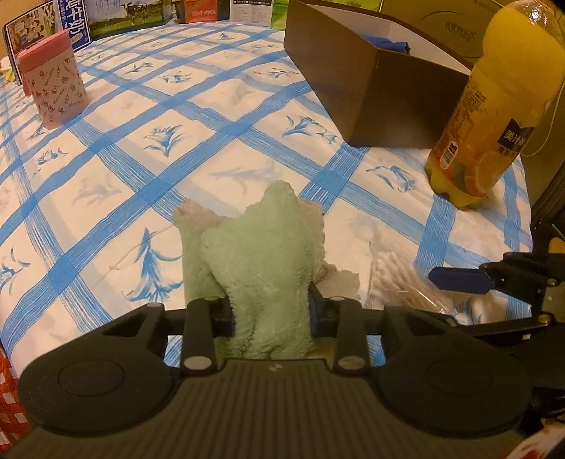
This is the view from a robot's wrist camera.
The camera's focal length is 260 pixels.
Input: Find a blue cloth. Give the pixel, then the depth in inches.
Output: column 392, row 44, 14.4in
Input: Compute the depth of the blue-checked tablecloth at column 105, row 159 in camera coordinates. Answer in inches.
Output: 9.3in
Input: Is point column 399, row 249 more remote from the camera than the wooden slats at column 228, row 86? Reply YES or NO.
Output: No wooden slats in view
